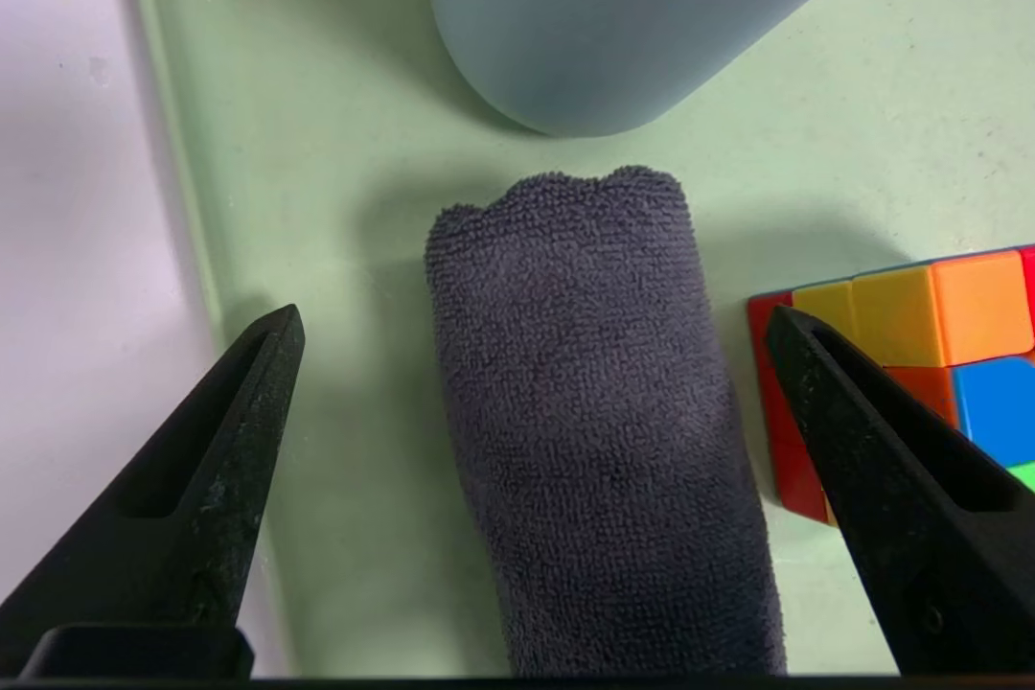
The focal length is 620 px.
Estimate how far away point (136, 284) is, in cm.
13.6
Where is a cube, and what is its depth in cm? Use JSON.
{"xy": [975, 373], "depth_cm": 10.7}
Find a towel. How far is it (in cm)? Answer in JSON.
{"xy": [589, 432], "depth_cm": 10.2}
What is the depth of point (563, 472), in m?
0.103
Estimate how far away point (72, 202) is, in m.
0.135
